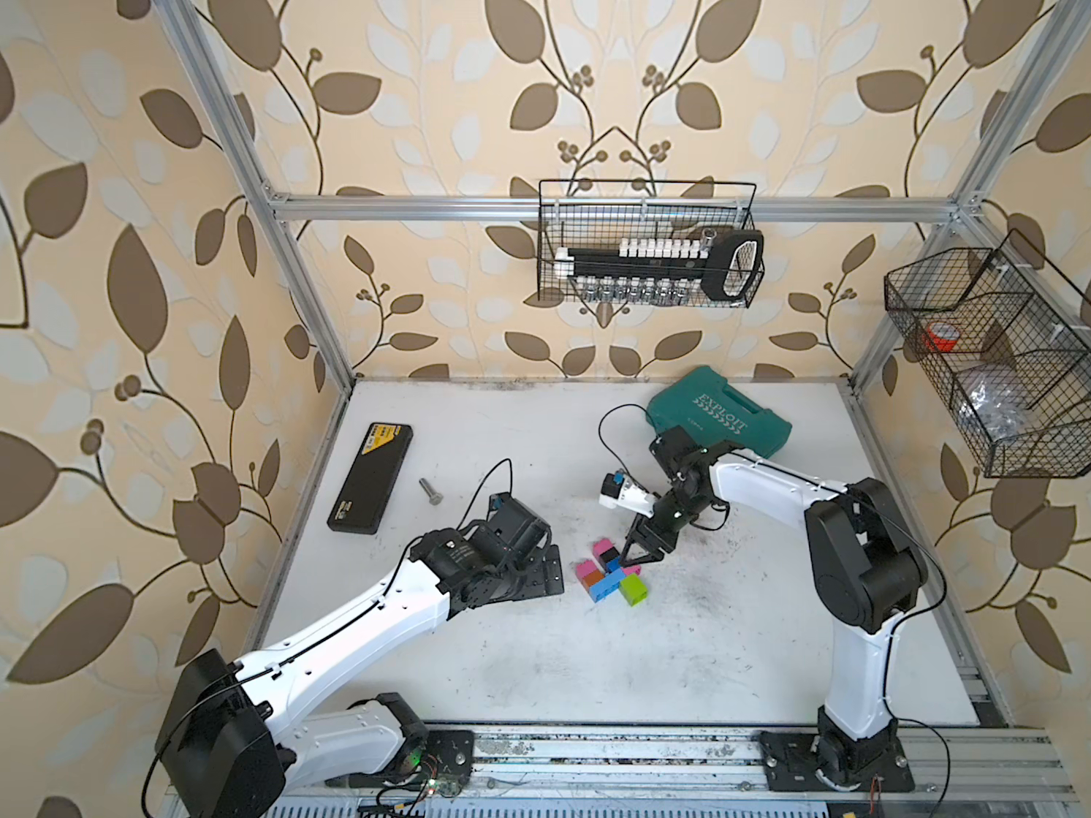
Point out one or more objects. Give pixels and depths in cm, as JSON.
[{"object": "clear plastic bag", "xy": [991, 395], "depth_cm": 73.1}, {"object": "aluminium base rail", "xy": [508, 757], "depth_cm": 76.9}, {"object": "black socket holder tool", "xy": [726, 265], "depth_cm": 85.3}, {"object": "red tape roll", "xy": [942, 335], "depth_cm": 81.6}]
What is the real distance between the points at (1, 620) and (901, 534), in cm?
89.2
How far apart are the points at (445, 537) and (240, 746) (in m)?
0.240
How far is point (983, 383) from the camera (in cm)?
70.9
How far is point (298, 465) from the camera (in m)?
1.089
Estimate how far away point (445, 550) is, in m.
0.560
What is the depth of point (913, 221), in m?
0.974
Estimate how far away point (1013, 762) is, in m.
0.768
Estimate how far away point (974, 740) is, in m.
0.786
